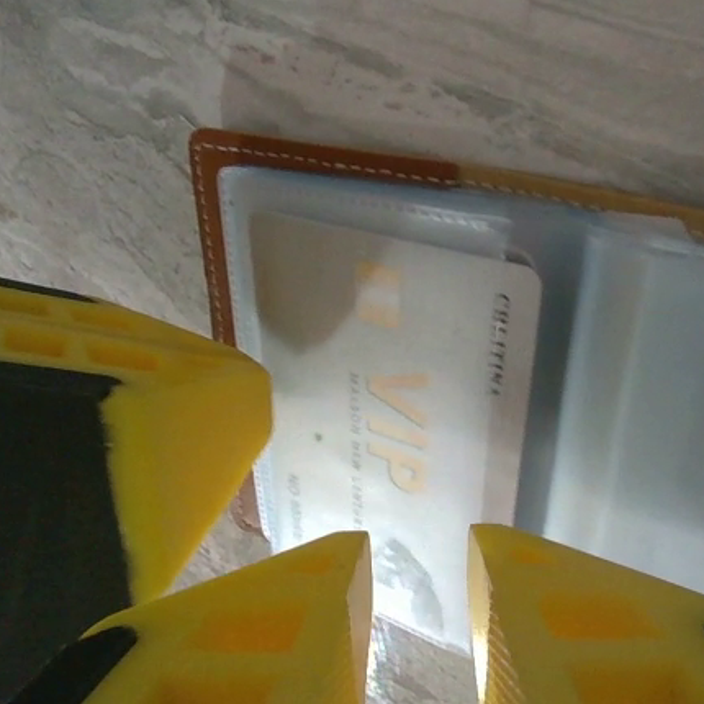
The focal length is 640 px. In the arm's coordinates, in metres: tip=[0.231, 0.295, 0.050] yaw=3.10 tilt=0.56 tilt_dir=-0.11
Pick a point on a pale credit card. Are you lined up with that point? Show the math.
Pale credit card: pixel (395, 397)
Going straight down, the gripper lands at: (502, 456)
Gap right in the picture ≈ -0.022 m
Gap up in the picture ≈ 0.007 m
Picture right, in the arm's axes = (cos(yaw), sin(yaw)) = (cos(3.10), sin(3.10)) = (-0.999, 0.042)
Picture up, in the arm's axes = (-sin(yaw), cos(yaw)) = (-0.042, -0.999)
Move = gap right × picture right + gap up × picture up = -0.022 × (-0.999, 0.042) + 0.007 × (-0.042, -0.999) = (0.022, -0.008) m
Target = tip + move = (0.231, 0.295) + (0.022, -0.008) = (0.253, 0.287) m
Length of the move = √(0.022² + (-0.008)²) = 0.023 m
Lined up (within 0.02 m)? 0.023 ≥ 0.02, so no
